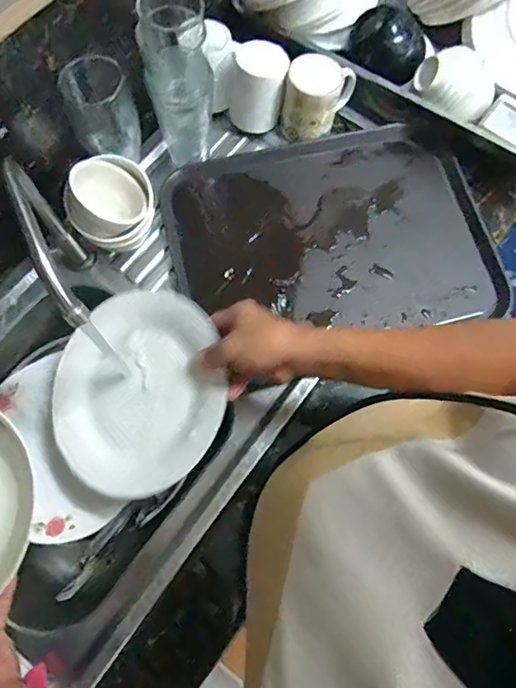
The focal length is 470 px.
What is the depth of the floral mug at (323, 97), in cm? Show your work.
Opposite edges: (313, 53), (313, 140)
Physical size ≈ 12.9 cm
Apparent size = 140 - 53 = 87 px
Depth = focal length · physical size / apparent size = 470 · 12.9 / 87 = 69.7 cm
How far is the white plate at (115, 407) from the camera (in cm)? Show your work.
Opposite edges: (139, 289), (139, 499)
Physical size ≈ 25.5 cm
Apparent size = 499 - 289 = 210 px
Depth = focal length · physical size / apparent size = 470 · 25.5 / 210 = 57.1 cm
